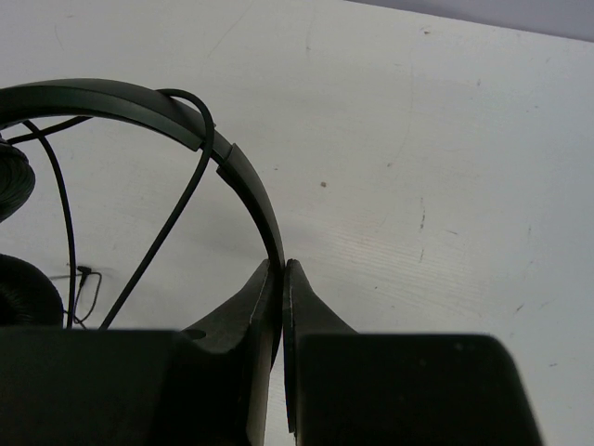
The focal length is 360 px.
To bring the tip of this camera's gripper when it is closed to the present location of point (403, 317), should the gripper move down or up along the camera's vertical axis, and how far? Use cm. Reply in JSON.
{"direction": "down", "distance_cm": 7.5}

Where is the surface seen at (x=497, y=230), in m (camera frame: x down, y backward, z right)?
(0.002, -0.372, 0.207)

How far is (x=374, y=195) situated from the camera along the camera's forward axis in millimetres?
393

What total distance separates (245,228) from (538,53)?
1.211ft

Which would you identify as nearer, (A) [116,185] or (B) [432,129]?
(B) [432,129]

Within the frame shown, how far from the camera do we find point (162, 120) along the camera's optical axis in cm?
10.0

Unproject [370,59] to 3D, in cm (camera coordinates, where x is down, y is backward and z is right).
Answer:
(-19.2, -41.0, 8.3)

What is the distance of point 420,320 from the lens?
14.64 inches

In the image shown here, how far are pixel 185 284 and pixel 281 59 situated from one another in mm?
284

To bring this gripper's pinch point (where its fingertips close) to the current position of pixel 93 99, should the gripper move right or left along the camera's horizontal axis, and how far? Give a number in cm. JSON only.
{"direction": "left", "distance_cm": 4.8}

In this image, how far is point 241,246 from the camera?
40.5cm

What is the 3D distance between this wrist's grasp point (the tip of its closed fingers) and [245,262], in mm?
259

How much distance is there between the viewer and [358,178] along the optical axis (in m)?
0.397

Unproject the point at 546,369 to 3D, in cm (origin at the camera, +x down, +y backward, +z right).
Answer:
(13.8, -35.1, 24.3)

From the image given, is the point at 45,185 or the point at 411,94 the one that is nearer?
the point at 411,94

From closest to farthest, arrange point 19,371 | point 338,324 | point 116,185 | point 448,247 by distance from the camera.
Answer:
point 19,371, point 338,324, point 448,247, point 116,185

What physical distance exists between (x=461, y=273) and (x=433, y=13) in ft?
0.958

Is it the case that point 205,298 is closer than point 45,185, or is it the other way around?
point 205,298

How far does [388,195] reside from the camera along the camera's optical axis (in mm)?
391

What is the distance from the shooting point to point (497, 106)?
38.5 centimetres

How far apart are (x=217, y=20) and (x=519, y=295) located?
461 mm

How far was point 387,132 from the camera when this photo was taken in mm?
398

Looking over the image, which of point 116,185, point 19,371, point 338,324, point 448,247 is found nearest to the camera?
point 19,371

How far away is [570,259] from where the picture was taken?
36.0 centimetres

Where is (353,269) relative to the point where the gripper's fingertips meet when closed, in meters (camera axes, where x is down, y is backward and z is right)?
(0.027, -0.237, 0.066)

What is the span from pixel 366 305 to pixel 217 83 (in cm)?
30.8

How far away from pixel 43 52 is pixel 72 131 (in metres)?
0.122
